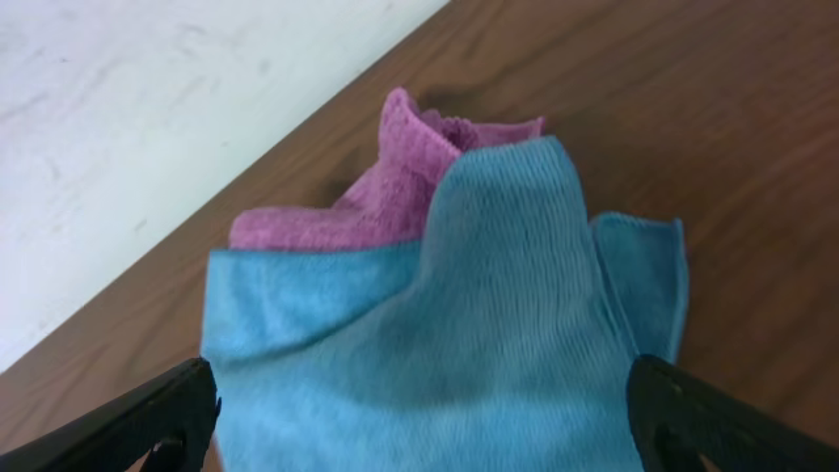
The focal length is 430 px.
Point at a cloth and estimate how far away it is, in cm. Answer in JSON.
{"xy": [429, 354], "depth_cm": 16.9}
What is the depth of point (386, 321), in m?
0.177
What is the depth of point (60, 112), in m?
0.281
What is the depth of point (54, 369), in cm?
38.5
